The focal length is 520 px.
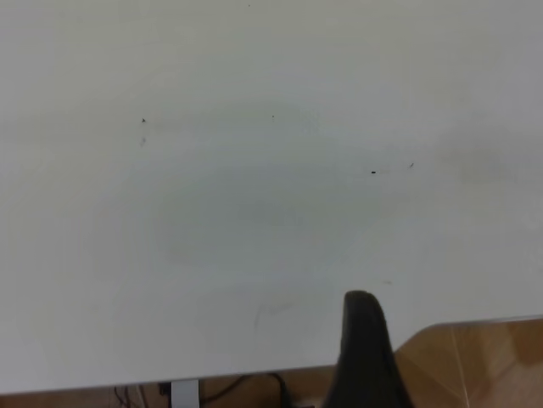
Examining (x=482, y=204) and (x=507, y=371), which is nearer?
(x=482, y=204)

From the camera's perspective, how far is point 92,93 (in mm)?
483

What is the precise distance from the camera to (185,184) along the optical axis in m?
0.450

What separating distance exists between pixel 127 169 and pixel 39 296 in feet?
0.410

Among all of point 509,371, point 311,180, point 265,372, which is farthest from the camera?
point 509,371

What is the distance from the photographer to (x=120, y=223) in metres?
0.436

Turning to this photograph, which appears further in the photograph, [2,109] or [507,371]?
[507,371]

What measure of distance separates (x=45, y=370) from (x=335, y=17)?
40.6 centimetres

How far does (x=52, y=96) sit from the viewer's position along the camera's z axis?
0.482m

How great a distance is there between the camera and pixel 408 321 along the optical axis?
408 mm

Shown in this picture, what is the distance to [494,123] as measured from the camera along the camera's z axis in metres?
0.473

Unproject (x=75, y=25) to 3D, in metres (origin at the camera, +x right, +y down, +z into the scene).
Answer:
(-0.196, -0.179, 0.511)

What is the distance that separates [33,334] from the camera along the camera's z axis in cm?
40.3

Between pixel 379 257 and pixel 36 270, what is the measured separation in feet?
0.909

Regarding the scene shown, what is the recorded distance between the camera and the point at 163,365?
395 millimetres

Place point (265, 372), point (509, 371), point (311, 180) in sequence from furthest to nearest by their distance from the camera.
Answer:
point (509, 371) → point (311, 180) → point (265, 372)

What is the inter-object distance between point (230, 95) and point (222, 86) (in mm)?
12

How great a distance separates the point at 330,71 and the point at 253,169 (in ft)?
0.410

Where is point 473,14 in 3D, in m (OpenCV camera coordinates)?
(0.193, -0.194, 0.518)

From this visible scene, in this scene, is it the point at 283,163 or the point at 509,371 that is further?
the point at 509,371

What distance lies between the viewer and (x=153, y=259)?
42.5 cm

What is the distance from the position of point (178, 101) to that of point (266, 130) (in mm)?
87

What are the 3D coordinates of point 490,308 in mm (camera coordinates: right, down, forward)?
(168, 77, 412)
